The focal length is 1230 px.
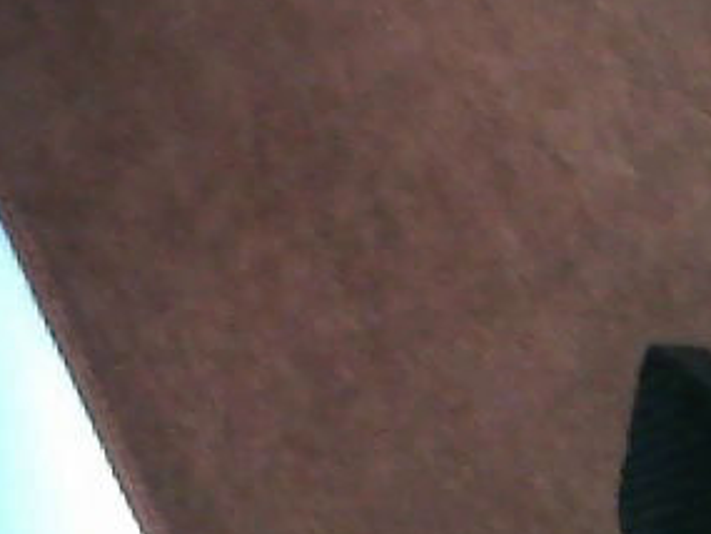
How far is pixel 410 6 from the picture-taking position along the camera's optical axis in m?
0.259

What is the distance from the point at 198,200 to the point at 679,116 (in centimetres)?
11.2

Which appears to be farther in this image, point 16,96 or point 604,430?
point 604,430

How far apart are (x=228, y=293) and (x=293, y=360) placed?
20 millimetres

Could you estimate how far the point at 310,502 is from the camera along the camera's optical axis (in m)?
0.265

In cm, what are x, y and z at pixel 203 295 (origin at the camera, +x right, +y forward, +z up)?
(-3.1, 25.1, -0.6)

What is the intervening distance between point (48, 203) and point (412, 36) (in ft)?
0.277

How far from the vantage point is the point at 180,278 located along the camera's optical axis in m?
0.249

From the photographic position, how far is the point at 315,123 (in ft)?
0.836

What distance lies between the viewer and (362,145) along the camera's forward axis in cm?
25.9

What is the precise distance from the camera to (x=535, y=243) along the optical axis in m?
0.276

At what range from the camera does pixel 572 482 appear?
28.6 cm

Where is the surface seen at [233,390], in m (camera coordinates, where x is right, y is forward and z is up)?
(-0.025, 0.256, -0.025)

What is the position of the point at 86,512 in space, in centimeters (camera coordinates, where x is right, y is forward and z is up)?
(-5.4, 24.8, -4.9)

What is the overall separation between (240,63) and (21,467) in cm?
9.1

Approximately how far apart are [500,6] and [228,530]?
124mm

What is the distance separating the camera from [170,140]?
245mm

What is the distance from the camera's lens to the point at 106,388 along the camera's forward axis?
9.69 inches
